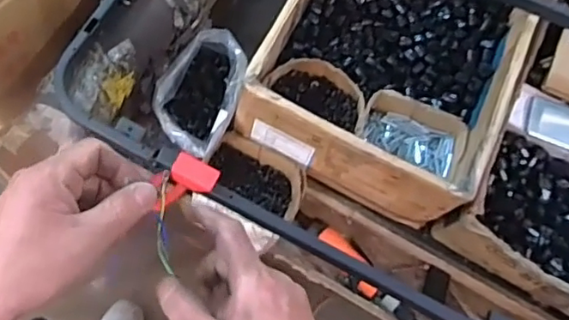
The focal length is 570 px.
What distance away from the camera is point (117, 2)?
2.514ft

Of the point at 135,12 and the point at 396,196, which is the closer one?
the point at 135,12

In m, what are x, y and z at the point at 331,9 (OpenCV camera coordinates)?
(0.084, -0.274, 1.027)

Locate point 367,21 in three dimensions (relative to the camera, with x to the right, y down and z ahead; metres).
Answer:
(0.151, -0.257, 1.055)

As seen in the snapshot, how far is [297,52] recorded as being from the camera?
38.67 inches

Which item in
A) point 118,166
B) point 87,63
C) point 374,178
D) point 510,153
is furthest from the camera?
point 510,153

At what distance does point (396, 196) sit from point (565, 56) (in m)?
0.386

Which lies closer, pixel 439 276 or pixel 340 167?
pixel 340 167

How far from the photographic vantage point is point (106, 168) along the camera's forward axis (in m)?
0.405

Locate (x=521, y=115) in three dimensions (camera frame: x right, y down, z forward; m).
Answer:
(0.366, -0.074, 0.950)

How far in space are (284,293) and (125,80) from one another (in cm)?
48.7

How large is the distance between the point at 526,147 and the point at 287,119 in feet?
1.340

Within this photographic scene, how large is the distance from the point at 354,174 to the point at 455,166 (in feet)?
0.574

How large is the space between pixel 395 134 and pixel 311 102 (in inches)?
5.84

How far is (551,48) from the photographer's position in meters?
0.978

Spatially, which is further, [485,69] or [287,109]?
[485,69]

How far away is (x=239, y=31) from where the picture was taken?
1.039 meters

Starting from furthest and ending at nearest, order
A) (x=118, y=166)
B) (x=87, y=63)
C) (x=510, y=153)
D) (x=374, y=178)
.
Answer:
(x=510, y=153), (x=374, y=178), (x=87, y=63), (x=118, y=166)

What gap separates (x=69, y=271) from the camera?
0.362 meters

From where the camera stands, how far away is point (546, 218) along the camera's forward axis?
97.1cm

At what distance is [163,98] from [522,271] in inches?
21.97

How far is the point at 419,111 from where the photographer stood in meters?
0.953

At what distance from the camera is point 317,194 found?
3.203 feet
